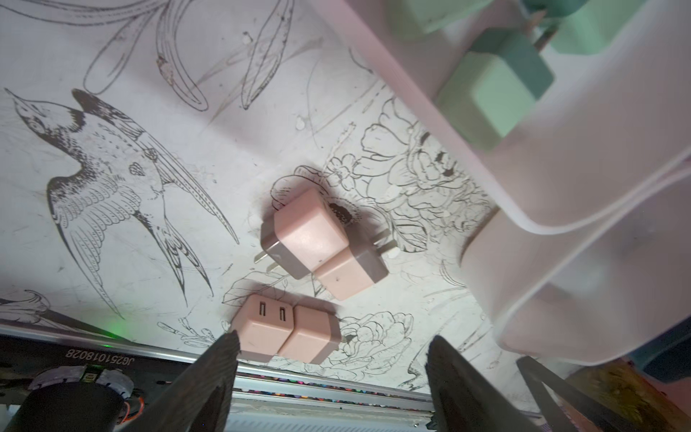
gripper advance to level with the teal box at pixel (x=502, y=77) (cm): 7.2
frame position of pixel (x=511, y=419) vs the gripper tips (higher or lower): lower
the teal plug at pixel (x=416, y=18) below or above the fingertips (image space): above
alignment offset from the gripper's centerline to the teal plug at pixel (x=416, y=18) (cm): right 3.4, up 11.0
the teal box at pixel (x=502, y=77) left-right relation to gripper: right
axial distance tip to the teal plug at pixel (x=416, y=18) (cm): 6.2
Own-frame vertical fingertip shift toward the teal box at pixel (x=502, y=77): up
